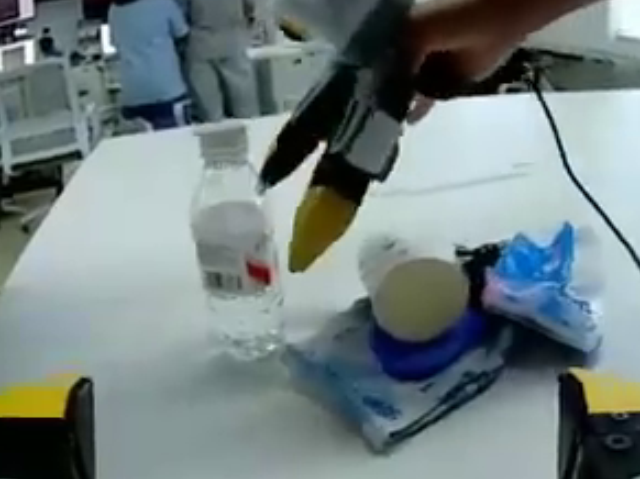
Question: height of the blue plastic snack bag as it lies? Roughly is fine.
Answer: 6cm.

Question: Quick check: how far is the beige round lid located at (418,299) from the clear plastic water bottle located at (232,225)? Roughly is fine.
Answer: 14cm.

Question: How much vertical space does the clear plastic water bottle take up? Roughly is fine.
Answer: 17cm.

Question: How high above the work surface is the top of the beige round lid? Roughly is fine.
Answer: 8cm.

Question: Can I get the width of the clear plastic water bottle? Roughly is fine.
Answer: 5cm.

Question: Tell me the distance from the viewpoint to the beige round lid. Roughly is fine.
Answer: 32cm.

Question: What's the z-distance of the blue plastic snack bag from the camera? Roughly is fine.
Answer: 31cm.

